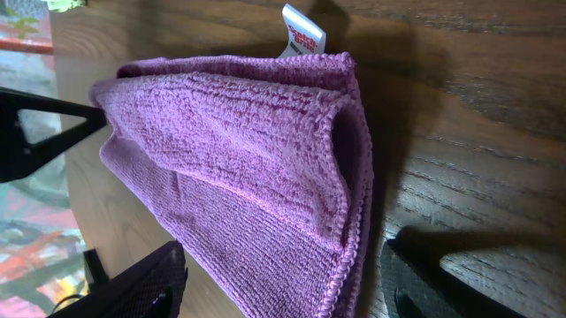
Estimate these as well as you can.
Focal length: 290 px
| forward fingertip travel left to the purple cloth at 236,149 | 4.8 centimeters. |
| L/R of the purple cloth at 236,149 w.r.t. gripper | Left. |
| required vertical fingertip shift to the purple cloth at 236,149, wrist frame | Up by 2.0 centimeters. |
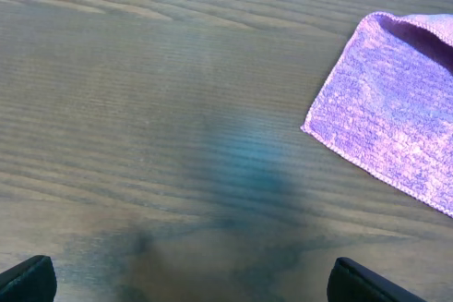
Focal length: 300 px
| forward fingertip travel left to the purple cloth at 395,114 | 15.2 centimeters. |
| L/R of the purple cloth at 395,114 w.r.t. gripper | Right. |
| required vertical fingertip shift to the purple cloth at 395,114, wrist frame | Up by 0.8 centimeters. |
